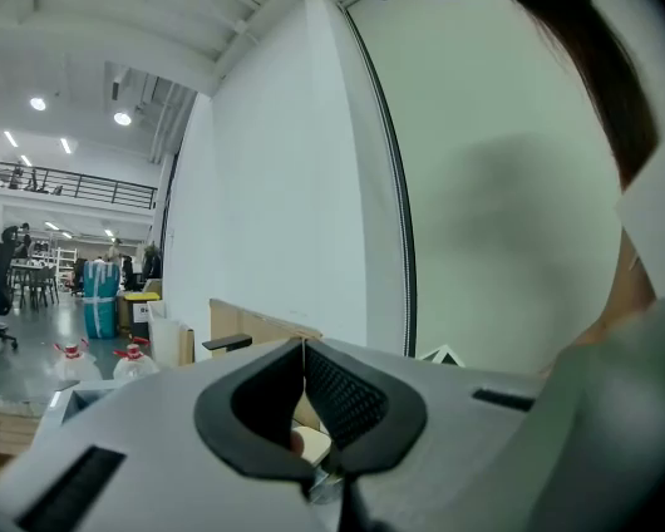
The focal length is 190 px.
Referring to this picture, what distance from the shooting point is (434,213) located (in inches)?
18.10

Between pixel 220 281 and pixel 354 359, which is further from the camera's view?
pixel 220 281

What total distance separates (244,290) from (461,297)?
60.5 centimetres

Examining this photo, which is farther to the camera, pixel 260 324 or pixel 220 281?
pixel 220 281

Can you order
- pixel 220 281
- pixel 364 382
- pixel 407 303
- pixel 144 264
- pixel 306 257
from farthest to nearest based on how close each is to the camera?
pixel 144 264
pixel 220 281
pixel 407 303
pixel 306 257
pixel 364 382

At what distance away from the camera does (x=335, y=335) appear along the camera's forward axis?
33.4 centimetres

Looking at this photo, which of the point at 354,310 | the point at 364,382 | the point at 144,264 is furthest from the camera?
the point at 144,264

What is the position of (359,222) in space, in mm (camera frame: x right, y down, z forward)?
(47, -73, 316)

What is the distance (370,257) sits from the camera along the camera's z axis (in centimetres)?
32.9

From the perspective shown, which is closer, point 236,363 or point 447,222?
point 236,363

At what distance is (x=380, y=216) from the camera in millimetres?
386

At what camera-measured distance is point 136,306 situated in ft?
4.555

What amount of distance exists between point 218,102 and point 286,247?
4.894ft

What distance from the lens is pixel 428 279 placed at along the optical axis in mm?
471

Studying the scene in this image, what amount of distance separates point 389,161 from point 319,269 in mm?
387

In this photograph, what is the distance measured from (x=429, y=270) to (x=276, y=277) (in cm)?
38.8

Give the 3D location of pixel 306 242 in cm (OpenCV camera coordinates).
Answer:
(-5.5, -5.0, 39.9)

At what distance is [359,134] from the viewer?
0.346 metres

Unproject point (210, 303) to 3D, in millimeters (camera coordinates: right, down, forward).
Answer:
(-530, 174, 724)

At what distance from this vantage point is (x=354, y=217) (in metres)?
0.322

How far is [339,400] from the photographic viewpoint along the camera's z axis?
0.270ft

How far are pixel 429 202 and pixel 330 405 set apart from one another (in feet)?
1.690

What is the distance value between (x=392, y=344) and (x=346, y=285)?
194 mm
